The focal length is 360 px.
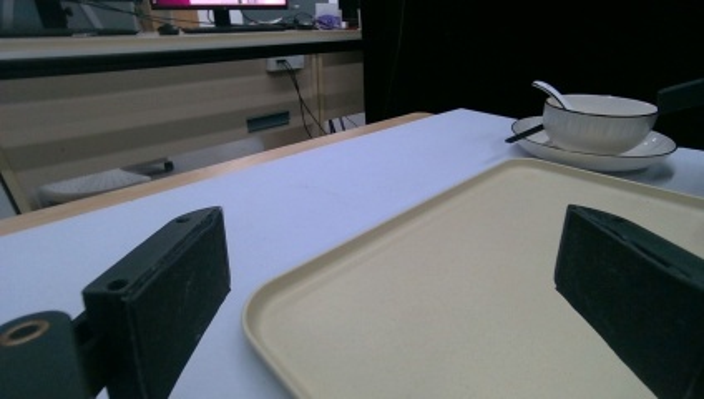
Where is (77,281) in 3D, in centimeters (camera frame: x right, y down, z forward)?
(-19.6, 5.8, 25.4)

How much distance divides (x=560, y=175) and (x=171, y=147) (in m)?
1.313

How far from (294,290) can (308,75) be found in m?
1.463

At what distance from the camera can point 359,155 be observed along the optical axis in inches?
18.89

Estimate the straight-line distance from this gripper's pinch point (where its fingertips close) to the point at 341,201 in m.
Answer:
0.248

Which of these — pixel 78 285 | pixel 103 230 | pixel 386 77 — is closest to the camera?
pixel 78 285

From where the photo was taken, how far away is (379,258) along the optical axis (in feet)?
0.887

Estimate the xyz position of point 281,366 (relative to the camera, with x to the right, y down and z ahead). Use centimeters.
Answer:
(-3.7, 8.7, 18.8)

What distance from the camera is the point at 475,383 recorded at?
0.178 m

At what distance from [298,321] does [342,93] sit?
1.602 metres

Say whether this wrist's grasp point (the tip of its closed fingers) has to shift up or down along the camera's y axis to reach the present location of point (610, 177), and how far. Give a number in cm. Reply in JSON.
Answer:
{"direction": "up", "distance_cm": 3.1}

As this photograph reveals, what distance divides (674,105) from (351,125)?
1.513 m

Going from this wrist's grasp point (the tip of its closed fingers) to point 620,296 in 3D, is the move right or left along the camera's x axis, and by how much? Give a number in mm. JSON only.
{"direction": "right", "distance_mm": 46}

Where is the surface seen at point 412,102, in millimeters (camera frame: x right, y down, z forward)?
(215, -347, 1284)

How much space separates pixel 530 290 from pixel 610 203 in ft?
0.573

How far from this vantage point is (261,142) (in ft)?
5.098

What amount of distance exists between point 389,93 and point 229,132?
65.3cm

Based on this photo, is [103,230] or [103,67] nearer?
[103,230]

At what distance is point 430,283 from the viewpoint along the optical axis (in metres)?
0.244

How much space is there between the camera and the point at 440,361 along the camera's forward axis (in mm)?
189

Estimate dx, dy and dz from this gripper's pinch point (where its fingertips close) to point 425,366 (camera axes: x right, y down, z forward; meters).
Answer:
(0.029, 0.079, 0.073)

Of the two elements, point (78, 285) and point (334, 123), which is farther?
point (334, 123)

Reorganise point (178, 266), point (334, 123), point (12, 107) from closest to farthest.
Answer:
point (178, 266), point (12, 107), point (334, 123)

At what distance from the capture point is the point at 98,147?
3.913 ft

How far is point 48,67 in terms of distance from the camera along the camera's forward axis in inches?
31.94

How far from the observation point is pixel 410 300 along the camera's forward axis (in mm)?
231

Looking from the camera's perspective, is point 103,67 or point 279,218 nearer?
point 279,218
